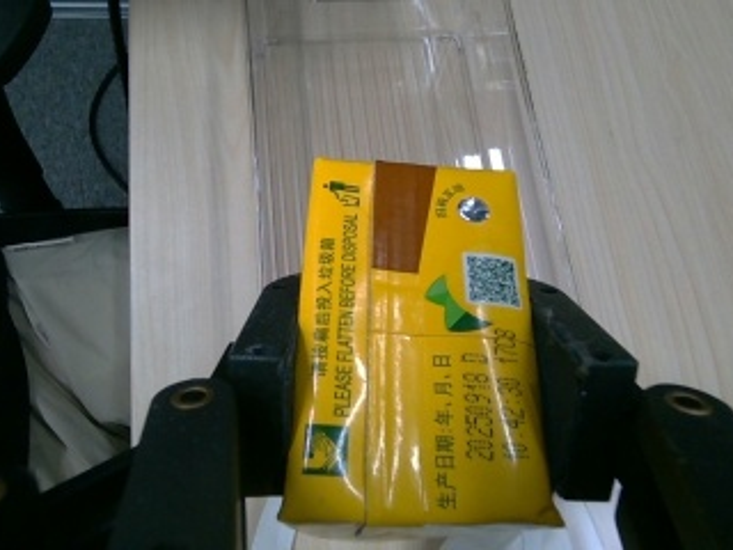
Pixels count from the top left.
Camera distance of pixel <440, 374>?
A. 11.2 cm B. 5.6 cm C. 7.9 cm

C

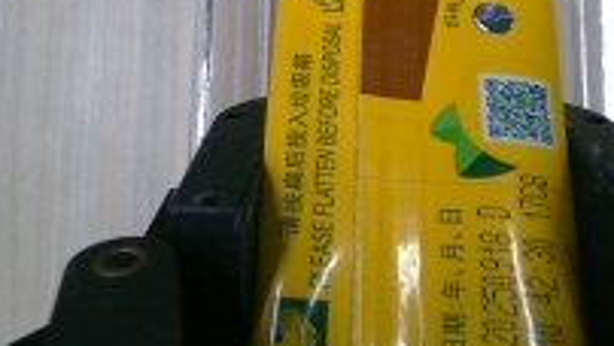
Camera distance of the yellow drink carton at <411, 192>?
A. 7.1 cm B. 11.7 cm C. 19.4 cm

A

